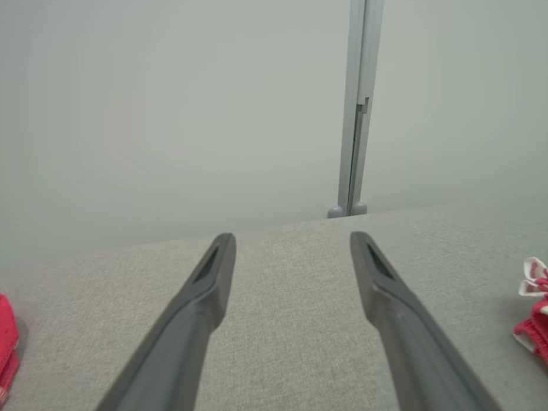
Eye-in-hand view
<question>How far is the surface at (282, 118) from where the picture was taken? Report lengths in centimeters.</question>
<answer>62.9 centimetres</answer>
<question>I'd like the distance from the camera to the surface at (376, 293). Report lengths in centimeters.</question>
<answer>7.6 centimetres</answer>
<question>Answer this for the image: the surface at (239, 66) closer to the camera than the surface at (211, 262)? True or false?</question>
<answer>False</answer>
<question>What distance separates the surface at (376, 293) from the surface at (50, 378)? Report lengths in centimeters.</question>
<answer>26.9 centimetres</answer>
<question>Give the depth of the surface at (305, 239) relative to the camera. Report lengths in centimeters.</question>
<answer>37.9 centimetres</answer>
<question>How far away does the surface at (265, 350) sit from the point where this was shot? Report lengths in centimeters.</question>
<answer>22.4 centimetres</answer>
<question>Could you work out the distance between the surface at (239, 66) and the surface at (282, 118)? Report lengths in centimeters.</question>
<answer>12.8 centimetres</answer>
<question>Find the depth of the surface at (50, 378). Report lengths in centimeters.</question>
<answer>22.1 centimetres</answer>
